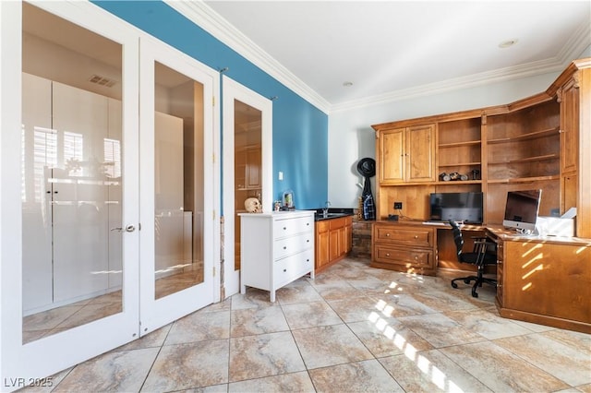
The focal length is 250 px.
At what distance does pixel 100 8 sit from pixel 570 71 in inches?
160

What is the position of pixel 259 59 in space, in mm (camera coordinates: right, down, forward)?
(-468, -1805, 3258)

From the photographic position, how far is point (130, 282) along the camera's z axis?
1941 millimetres

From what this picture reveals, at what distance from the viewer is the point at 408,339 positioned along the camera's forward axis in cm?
197

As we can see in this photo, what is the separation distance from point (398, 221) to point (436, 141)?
1390 mm

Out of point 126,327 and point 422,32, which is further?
point 422,32

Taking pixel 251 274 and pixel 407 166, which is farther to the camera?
pixel 407 166

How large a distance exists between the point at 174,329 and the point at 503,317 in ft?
9.84

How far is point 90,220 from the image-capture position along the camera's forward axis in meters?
2.34

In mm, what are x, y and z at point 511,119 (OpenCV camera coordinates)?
(3182, -1138, 3652)

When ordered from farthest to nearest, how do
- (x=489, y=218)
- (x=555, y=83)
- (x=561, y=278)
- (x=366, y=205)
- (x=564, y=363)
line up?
(x=366, y=205) > (x=489, y=218) > (x=555, y=83) > (x=561, y=278) > (x=564, y=363)

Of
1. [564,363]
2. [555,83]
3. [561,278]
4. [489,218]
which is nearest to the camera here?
[564,363]

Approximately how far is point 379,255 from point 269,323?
238cm

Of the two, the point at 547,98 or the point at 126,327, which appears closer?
the point at 126,327

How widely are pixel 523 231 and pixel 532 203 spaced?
0.31m

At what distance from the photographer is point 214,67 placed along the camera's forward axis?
105 inches

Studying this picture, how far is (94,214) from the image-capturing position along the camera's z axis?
2.31 meters

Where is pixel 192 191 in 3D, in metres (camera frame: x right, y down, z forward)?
(-1.05, -0.05, 2.51)

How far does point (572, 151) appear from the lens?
2.42m

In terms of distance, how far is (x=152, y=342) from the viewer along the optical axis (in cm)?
192

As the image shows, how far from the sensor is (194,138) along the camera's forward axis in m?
2.51

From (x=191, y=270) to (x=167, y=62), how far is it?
6.48 ft

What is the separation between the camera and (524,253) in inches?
91.0
